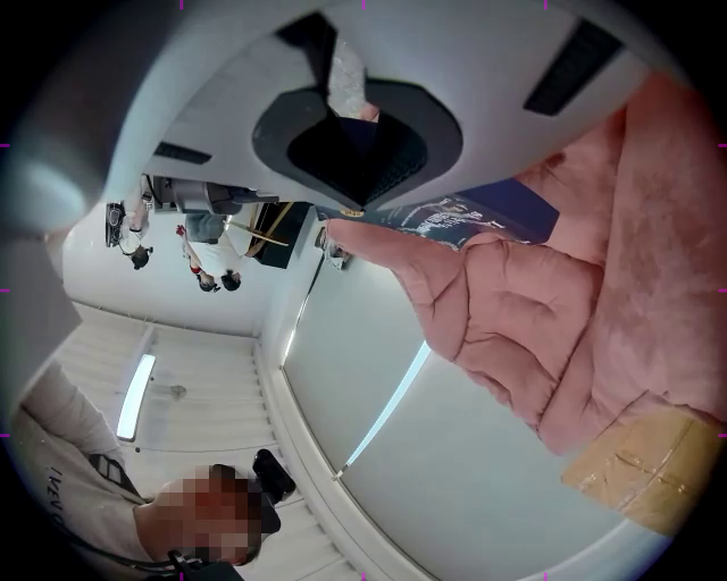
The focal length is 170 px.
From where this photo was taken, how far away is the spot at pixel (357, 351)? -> 1.31m
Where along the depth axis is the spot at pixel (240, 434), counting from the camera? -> 1.37m
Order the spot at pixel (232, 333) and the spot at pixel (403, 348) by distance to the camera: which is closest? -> the spot at pixel (403, 348)
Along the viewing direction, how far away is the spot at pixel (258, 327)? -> 2.83m
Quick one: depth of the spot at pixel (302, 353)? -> 1.96m
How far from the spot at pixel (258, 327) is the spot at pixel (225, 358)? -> 0.79m
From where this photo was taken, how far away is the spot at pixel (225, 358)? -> 2.27m
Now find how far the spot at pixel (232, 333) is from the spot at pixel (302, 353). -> 1.74m
